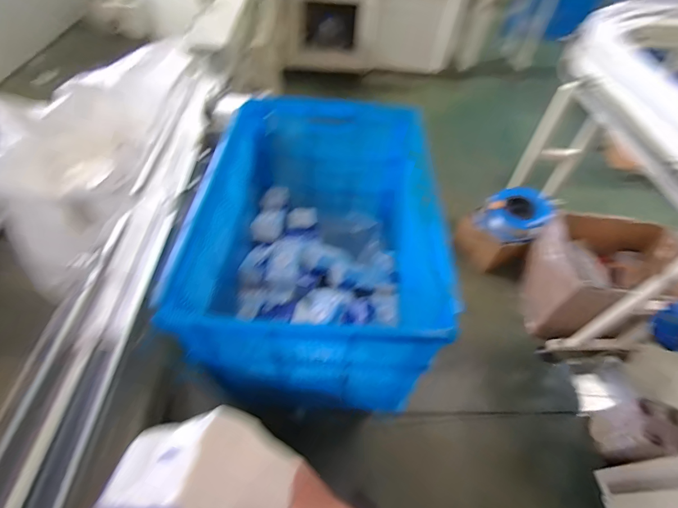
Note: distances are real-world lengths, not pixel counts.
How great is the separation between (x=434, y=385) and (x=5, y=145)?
2.384 meters

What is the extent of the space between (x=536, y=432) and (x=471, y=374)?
387 millimetres

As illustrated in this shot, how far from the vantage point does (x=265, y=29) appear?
6.657ft

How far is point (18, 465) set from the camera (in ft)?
2.065

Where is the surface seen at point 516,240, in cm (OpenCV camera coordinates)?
(105.4, -7.8, 201.7)

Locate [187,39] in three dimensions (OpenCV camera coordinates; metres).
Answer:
(-0.804, -1.141, 1.806)

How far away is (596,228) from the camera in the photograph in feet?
6.598

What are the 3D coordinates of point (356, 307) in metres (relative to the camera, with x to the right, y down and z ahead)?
(0.054, 0.170, 1.081)

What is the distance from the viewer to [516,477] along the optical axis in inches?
59.18

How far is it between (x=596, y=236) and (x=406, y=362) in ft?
6.319

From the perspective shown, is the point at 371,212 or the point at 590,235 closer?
the point at 371,212

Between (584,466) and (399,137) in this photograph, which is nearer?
(399,137)

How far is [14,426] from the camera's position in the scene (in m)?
0.615

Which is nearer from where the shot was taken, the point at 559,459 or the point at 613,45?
the point at 559,459

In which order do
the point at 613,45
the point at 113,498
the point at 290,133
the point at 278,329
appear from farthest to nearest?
the point at 613,45 > the point at 290,133 > the point at 278,329 > the point at 113,498

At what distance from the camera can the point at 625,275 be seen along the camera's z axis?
2054 millimetres

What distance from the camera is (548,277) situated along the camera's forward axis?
173.4 centimetres

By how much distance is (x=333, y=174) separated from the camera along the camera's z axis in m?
1.354

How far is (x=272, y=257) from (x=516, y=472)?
4.701 ft

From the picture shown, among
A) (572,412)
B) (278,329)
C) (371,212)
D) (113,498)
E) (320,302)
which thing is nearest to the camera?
(113,498)

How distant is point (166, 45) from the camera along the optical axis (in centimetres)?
190.1

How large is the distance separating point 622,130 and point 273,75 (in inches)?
83.32

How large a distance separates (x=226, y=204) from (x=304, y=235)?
1.459 ft
